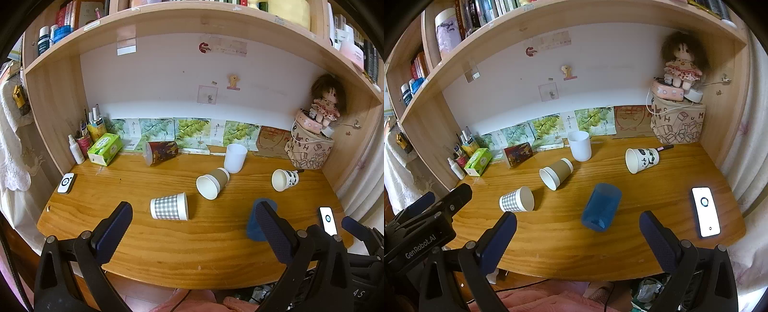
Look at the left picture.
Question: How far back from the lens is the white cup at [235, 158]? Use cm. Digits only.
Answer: 45

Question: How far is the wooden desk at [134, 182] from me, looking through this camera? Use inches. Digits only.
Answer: 18

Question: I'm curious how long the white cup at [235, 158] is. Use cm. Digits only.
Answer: 10

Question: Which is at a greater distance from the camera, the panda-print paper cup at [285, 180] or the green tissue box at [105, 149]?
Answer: green tissue box

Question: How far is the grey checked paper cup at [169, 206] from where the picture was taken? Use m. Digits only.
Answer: 0.33

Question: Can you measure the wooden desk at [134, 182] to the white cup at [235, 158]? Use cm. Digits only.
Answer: 33

